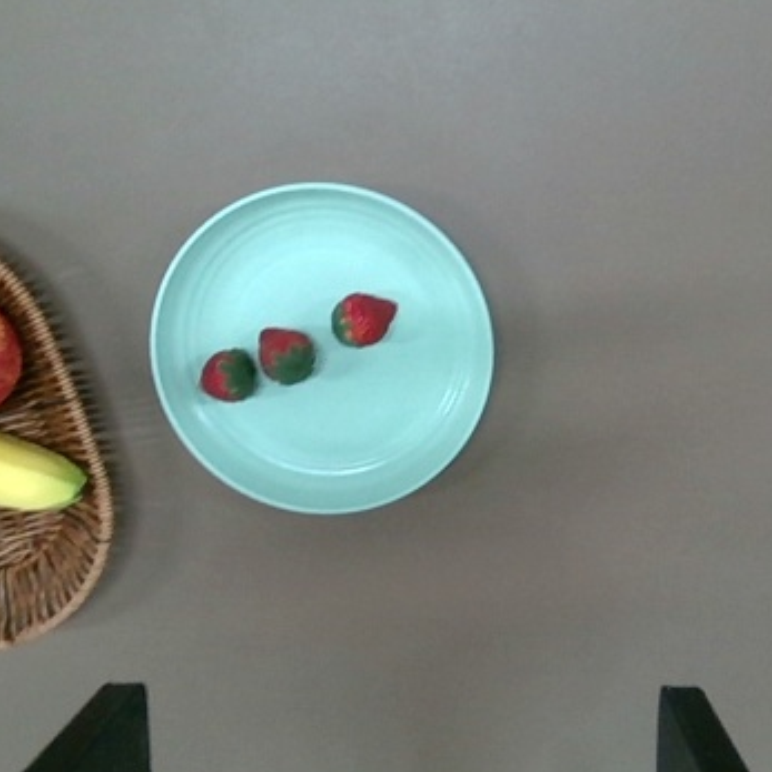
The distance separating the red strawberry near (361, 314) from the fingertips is 33.9 centimeters.
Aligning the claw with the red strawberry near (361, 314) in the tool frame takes 4.6 centimeters to the left and 7.0 centimeters up.
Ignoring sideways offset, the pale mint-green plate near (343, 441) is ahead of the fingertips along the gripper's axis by 36.9 centimeters.
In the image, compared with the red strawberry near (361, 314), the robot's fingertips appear lower.
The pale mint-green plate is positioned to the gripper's left.
